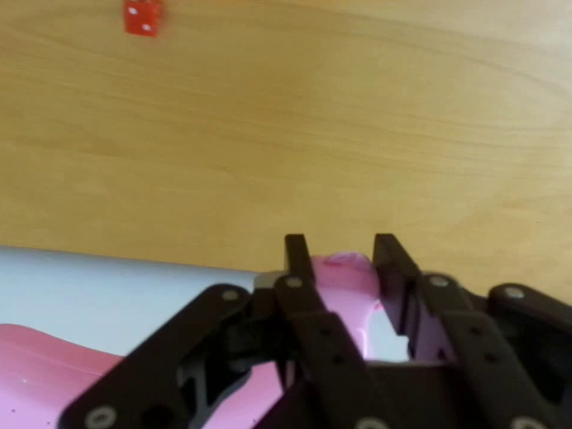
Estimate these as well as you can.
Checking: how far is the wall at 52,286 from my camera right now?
37 centimetres.
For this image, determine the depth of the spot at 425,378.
9 centimetres.
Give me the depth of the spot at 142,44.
23 centimetres.
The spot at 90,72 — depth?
24 centimetres.
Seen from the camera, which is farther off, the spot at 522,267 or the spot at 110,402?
The spot at 522,267.
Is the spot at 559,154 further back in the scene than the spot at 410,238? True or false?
False.
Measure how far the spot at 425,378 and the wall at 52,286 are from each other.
36 centimetres.
